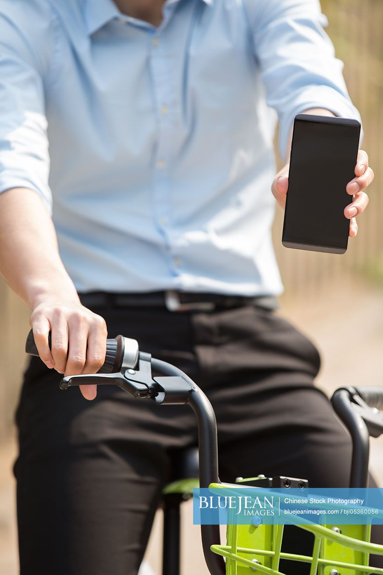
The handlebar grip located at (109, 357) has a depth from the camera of 126.6 centimeters.
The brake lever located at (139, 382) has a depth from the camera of 124.4 centimeters.
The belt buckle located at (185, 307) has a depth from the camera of 164.5 centimeters.
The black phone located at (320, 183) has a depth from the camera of 126.2 centimeters.
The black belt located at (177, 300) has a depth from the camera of 164.5 centimeters.
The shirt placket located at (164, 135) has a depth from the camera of 166.0 centimeters.
